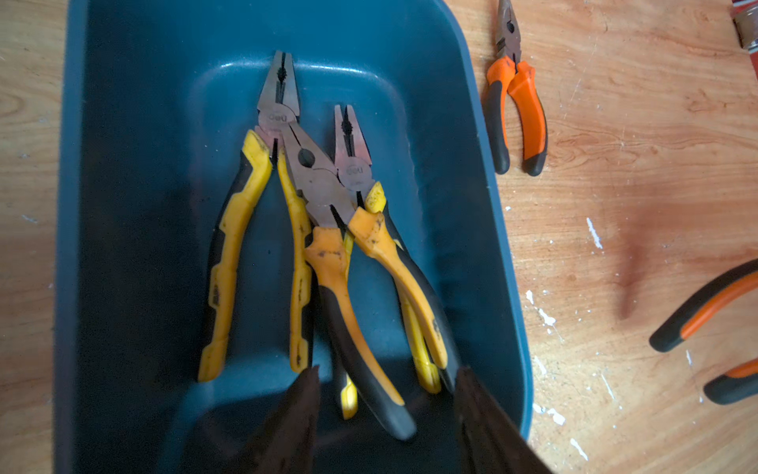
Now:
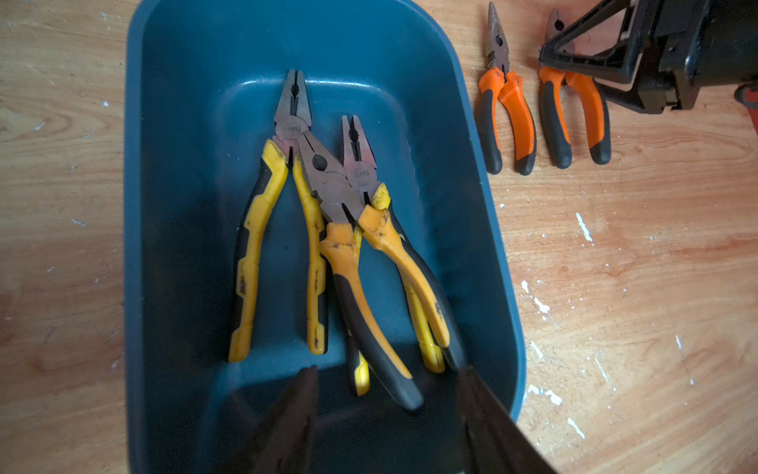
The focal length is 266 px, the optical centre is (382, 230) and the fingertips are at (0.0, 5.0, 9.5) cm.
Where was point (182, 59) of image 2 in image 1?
[145, 33]
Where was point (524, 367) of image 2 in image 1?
[529, 383]
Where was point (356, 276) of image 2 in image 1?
[344, 288]
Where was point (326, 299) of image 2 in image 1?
[310, 312]
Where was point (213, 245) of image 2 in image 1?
[183, 248]
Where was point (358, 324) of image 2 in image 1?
[345, 342]
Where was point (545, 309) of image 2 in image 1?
[551, 321]
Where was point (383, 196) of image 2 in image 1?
[378, 197]
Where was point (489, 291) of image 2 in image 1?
[492, 302]
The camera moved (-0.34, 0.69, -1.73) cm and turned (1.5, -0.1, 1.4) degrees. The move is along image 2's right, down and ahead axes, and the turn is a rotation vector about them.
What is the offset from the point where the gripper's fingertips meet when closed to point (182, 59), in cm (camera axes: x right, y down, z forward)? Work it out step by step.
Match in image 1: (145, 33)
Lens distortion: small
Without the rotation = (145, 33) rotated by (-1.5, 0.1, -1.4) degrees = (146, 50)
Shift in x = 146 - 182 = -36 px
Pixels from centre = 146 - 382 = -236 px
Depth = (focal length · move right - pixels from centre · move ahead) / shift = (266 · (-0.34) - (-236) · (-1.73)) / (-36) = (-90.44 - 408.28) / (-36) = -498.72 / (-36) = 13.9 cm
Right of the camera ≈ -10.6 cm
Down from the camera ≈ -8.4 cm
Offset = (right, down, depth) - fingertips = (-10.6, -8.4, 13.9) - (0.0, 5.0, 9.5) = (-10.6, -13.4, 4.4) cm
Would closing now pinch that exact spot? no
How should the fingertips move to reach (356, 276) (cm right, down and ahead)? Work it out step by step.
Match in image 1: (344, 288)
Lens distortion: small
Without the rotation = (344, 288) rotated by (-1.5, 0.1, -1.4) degrees = (346, 296)
Shift in y = 296 - 276 = 20 px
Pixels from centre = 296 - 230 = 66 px
Depth = (focal length · move down - pixels from centre · move ahead) / shift = (266 · 0.69 - 66 · (-1.73)) / 20 = (183.54 - (-114.18)) / 20 = 297.72 / 20 = 14.9 cm
Right of the camera ≈ -1.4 cm
Down from the camera ≈ 2.4 cm
Offset = (right, down, depth) - fingertips = (-1.4, 2.4, 14.9) - (0.0, 5.0, 9.5) = (-1.4, -2.6, 5.4) cm
Would closing now pinch that exact spot? no
